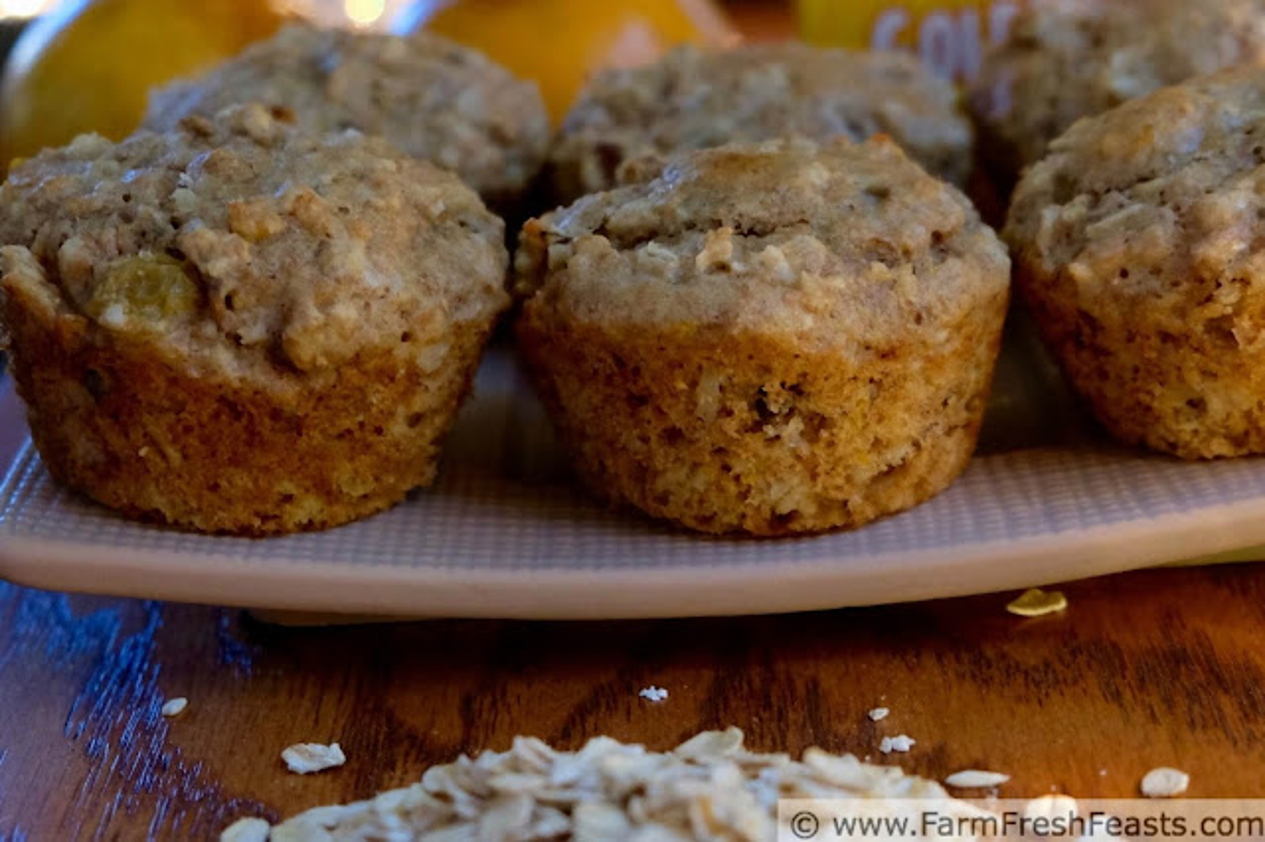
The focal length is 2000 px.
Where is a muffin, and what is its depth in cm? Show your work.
Position in the image: (765, 335)
Edges: (520, 342), (999, 327)
Apparent size = √((999 − 520)² + (342 − 327)²) = 479 px
Physical size ≈ 6.9 cm
Depth = focal length × physical size ÷ apparent size = 2000 × 6.9 ÷ 479 = 28.8 cm
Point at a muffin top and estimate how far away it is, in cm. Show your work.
Position in the image: (767, 248)
Edges: (518, 255), (1001, 244)
Apparent size = √((1001 − 518)² + (255 − 244)²) = 483 px
Physical size ≈ 7.1 cm
Depth = focal length × physical size ÷ apparent size = 2000 × 7.1 ÷ 483 = 29.4 cm
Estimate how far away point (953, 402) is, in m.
0.30
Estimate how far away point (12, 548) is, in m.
0.28
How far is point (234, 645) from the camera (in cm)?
29.9
